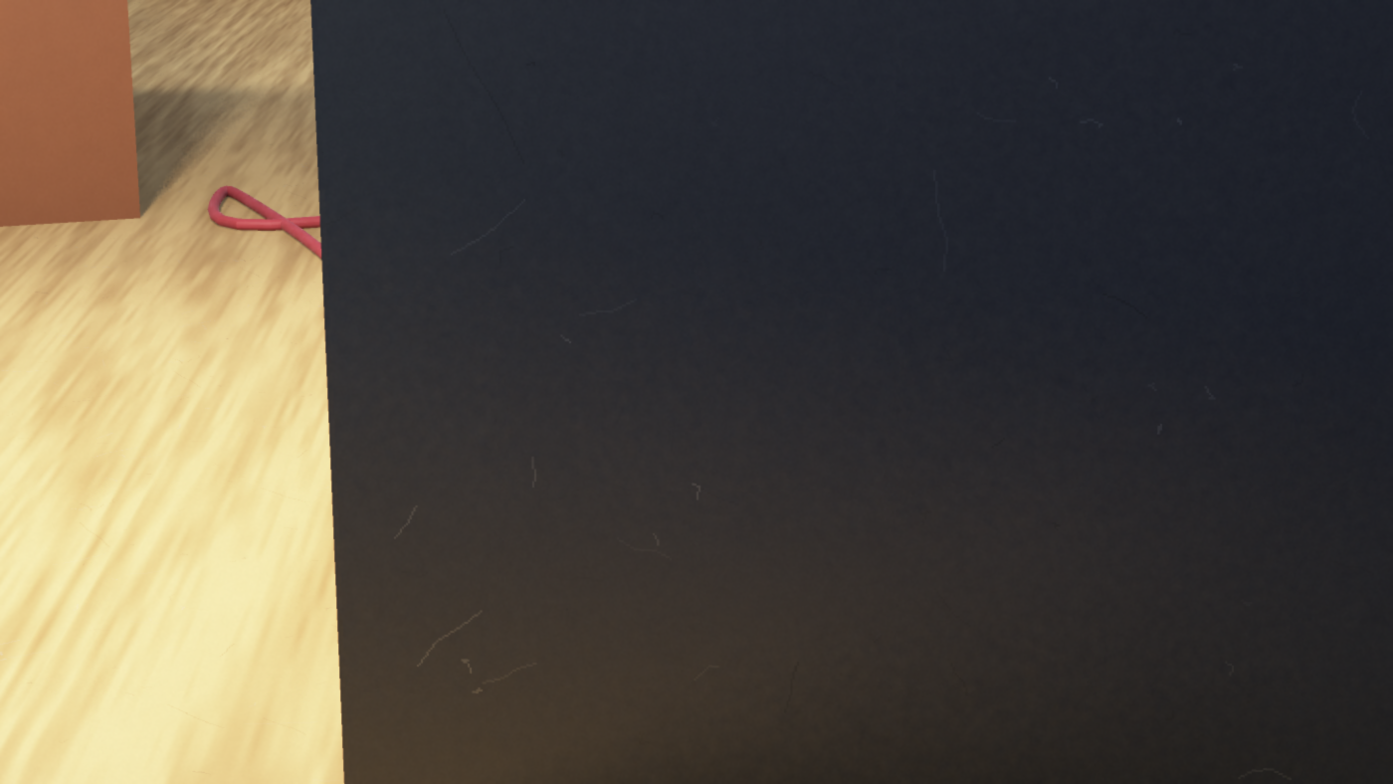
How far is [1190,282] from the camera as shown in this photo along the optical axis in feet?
1.39

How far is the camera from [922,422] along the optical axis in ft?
1.43

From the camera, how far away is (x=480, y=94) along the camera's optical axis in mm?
436

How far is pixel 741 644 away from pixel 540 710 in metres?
0.04

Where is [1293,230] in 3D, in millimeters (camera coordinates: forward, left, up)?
(420, -91, 25)

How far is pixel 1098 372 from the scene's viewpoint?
43.0 centimetres

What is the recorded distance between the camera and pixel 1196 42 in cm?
41.5

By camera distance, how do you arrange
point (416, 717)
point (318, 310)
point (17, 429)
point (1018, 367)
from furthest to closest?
1. point (318, 310)
2. point (17, 429)
3. point (416, 717)
4. point (1018, 367)

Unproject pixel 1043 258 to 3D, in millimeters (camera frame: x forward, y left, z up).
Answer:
(427, -54, 21)

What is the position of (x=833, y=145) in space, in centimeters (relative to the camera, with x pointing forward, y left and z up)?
(42.8, -2.1, 3.9)

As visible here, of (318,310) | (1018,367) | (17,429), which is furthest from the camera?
(318,310)

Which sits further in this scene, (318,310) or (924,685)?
(318,310)

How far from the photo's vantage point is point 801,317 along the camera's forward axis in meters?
0.44

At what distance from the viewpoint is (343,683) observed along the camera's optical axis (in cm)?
47.3

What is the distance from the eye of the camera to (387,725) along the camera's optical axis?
1.526 feet

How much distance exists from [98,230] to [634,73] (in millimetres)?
635

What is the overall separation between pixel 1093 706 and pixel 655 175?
11.1 cm

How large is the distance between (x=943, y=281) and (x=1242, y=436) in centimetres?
5.3

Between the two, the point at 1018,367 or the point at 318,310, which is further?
the point at 318,310

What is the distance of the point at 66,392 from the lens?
785 millimetres

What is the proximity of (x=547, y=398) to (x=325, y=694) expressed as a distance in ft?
0.41

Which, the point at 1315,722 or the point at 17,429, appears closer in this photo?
the point at 1315,722

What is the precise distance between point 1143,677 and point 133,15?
4.582 ft
